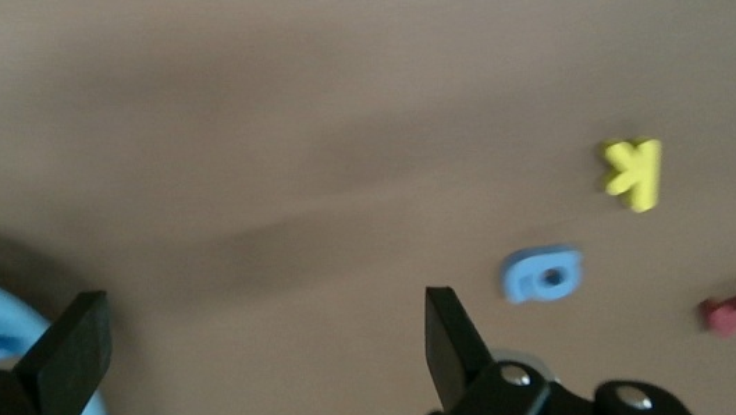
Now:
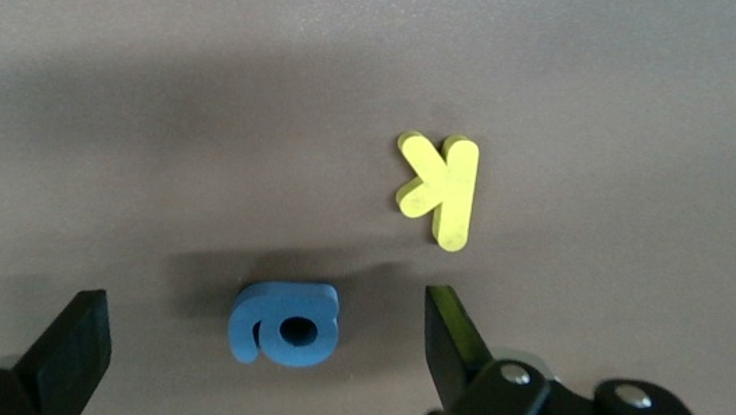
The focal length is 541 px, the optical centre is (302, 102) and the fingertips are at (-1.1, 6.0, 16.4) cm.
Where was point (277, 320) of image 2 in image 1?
[538, 272]
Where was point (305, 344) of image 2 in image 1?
[558, 284]
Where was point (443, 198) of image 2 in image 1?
[639, 179]
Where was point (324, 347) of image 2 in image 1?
[571, 284]
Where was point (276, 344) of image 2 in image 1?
[540, 287]
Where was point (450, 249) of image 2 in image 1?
[642, 210]
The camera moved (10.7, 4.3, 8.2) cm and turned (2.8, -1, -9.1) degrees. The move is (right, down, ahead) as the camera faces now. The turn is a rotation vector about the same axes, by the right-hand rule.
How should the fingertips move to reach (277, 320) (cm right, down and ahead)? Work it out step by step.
Same point in image 1: (538, 272)
Lens distortion: small
Corrected for the turn = (538, 272) rotated by (-2.8, 1, 9.1) degrees = (521, 340)
Parallax in x = 521 - 277 = 244 px
Pixels from centre = 521 - 302 = 219 px
Depth = (focal length · move right - pixels from centre · move ahead) / parallax = (541 · 10.7 - 219 · 8.2) / 244 = (5788.7 - 1795.8) / 244 = 3992.9 / 244 = 16.4 cm
Right of the camera = (x - centre x) · depth / focal length = (277 - 302) · 16.4 / 541 = -0.8 cm
Down from the camera = (y - centre y) · depth / focal length = (320 - 102) · 16.4 / 541 = 6.6 cm
Offset = (right, down, depth) - fingertips = (-0.8, 6.6, 16.4) - (-1.1, 6.0, 16.4) = (0.3, 0.6, 0.0) cm
Would the fingertips close on that exact spot? yes
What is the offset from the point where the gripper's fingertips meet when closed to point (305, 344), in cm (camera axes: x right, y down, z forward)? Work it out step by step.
Same point in image 1: (558, 284)
Lens distortion: small
Corrected for the turn = (558, 284) rotated by (-2.8, 1, 9.1) degrees = (540, 356)
Parallax in x = 540 - 305 = 235 px
Pixels from centre = 540 - 302 = 238 px
Depth = (focal length · move right - pixels from centre · move ahead) / parallax = (541 · 10.7 - 238 · 8.2) / 235 = (5788.7 - 1951.6) / 235 = 3837.1 / 235 = 16.3 cm
Right of the camera = (x - centre x) · depth / focal length = (305 - 302) · 16.3 / 541 = 0.1 cm
Down from the camera = (y - centre y) · depth / focal length = (344 - 102) · 16.3 / 541 = 7.3 cm
Offset = (right, down, depth) - fingertips = (0.1, 7.3, 16.3) - (-1.1, 6.0, 16.4) = (1.2, 1.3, -0.1) cm
Would the fingertips close on that exact spot? maybe
